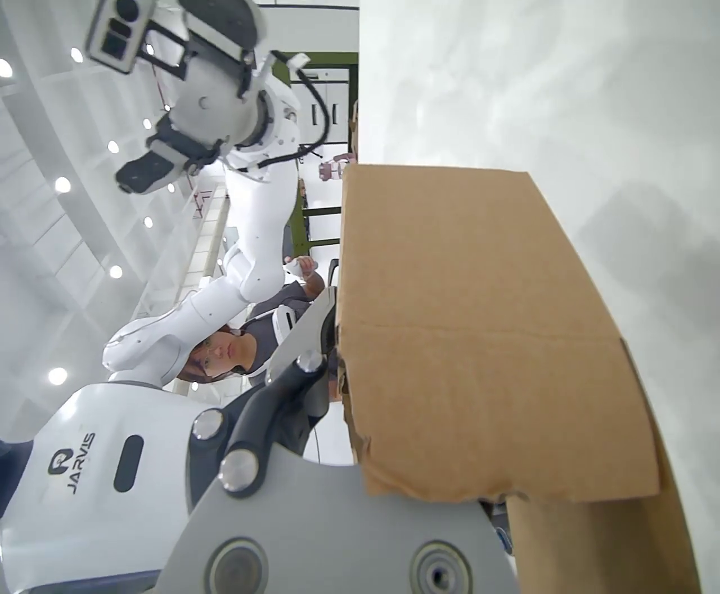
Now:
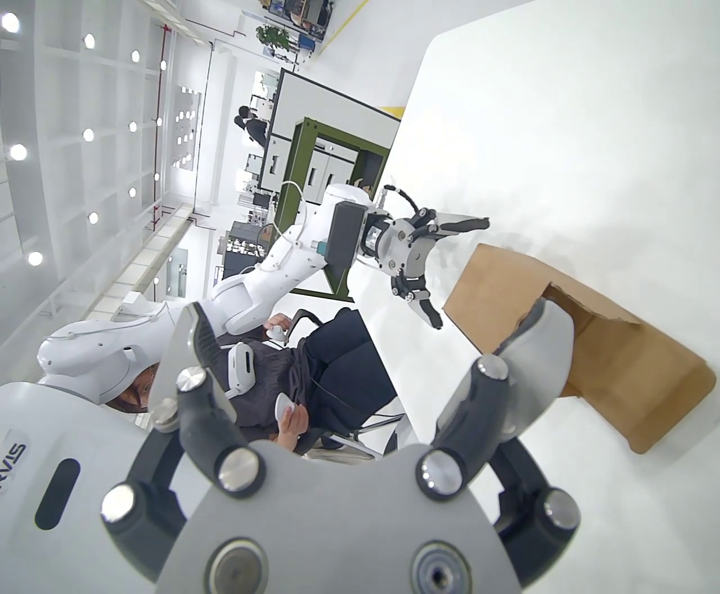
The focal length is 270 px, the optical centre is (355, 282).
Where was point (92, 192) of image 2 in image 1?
[138, 198]
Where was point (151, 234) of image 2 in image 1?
[200, 221]
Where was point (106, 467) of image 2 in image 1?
[165, 436]
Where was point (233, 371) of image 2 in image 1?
[278, 332]
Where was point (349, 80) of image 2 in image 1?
out of view
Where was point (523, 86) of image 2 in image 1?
out of view
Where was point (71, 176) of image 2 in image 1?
[115, 191]
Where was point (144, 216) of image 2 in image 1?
[189, 206]
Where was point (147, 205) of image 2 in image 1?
[187, 195]
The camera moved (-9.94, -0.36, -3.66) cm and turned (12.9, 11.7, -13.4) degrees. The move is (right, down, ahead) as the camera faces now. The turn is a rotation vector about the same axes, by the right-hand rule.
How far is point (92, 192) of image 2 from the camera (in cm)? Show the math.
Match in image 1: (138, 198)
Lens distortion: too large to triangulate
Depth ≈ 415.5 cm
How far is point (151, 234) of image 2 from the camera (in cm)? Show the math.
Match in image 1: (200, 221)
Lens distortion: too large to triangulate
Depth ≈ 564.0 cm
